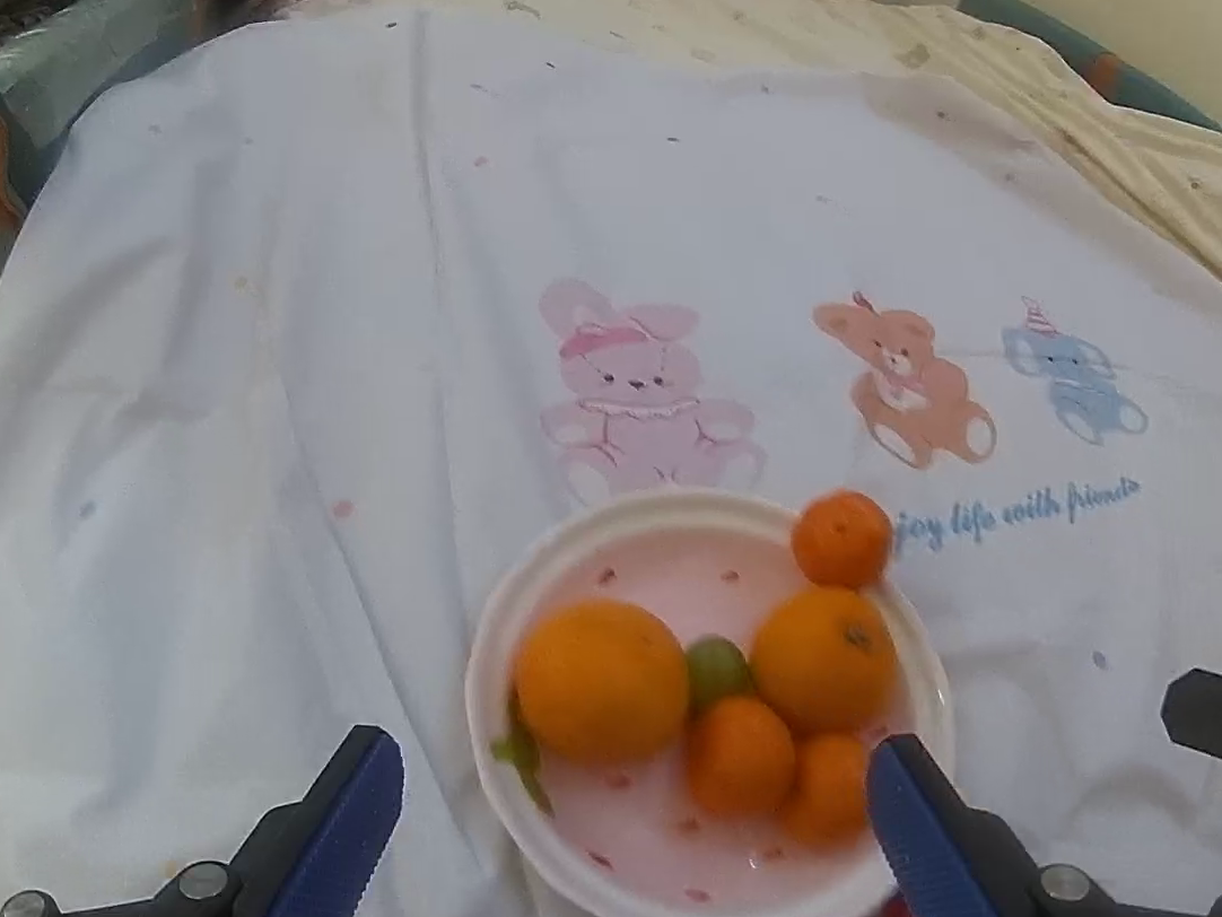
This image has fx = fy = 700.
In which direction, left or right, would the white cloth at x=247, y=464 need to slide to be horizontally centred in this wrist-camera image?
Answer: right
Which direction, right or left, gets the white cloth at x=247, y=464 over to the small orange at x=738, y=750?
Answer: right
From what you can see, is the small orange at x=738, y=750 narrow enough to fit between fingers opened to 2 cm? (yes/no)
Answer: no
